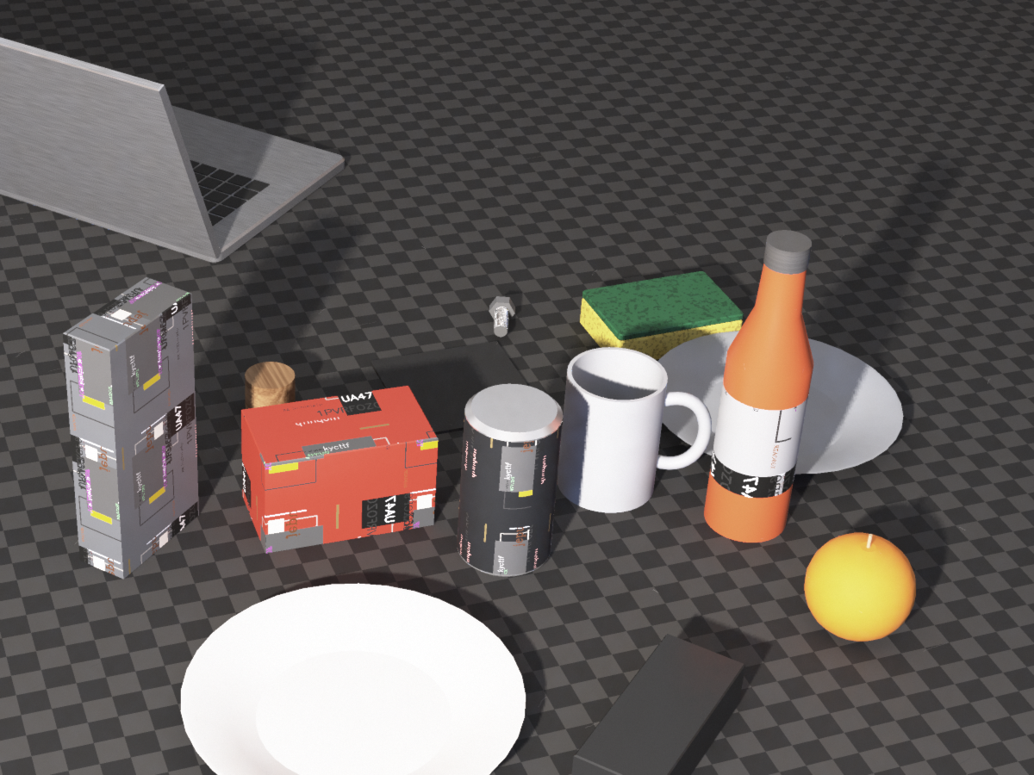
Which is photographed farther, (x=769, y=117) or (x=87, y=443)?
(x=769, y=117)

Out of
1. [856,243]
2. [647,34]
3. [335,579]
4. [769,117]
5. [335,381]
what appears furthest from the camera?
[647,34]

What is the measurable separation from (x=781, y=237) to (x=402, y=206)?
0.565 metres

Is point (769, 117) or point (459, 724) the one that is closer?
point (459, 724)

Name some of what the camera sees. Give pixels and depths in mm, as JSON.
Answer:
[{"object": "sponge", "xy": [658, 313], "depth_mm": 1600}, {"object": "plate", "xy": [352, 687], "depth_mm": 1245}]

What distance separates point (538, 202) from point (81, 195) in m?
0.414

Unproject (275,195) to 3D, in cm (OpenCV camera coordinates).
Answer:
(-21.8, -17.4, 176.8)

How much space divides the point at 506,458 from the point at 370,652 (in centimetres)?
15.4

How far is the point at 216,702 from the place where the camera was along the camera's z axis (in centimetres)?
121.2

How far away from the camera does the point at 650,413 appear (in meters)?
1.386

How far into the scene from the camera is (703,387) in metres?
1.559

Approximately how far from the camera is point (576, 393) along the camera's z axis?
1383mm

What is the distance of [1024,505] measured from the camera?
4.801 ft

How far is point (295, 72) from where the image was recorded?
6.612 ft

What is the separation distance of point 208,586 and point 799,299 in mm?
444

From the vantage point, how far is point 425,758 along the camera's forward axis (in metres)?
1.196

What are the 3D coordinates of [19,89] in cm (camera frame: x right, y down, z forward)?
(-40.9, -24.5, 160.9)

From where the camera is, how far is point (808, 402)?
1.554 metres
